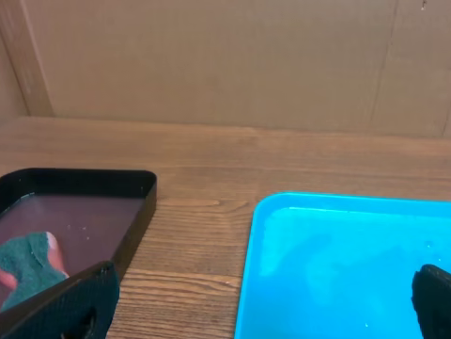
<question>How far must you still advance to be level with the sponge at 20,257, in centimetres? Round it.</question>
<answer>14</answer>
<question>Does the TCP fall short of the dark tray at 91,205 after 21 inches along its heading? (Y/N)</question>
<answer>N</answer>
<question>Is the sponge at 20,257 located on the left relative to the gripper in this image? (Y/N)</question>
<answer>Y</answer>
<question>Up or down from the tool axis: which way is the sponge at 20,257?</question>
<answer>down</answer>
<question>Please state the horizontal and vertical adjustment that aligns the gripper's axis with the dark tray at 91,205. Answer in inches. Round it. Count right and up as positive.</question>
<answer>[-9, -5]</answer>
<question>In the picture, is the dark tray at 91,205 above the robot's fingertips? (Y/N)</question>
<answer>Y</answer>
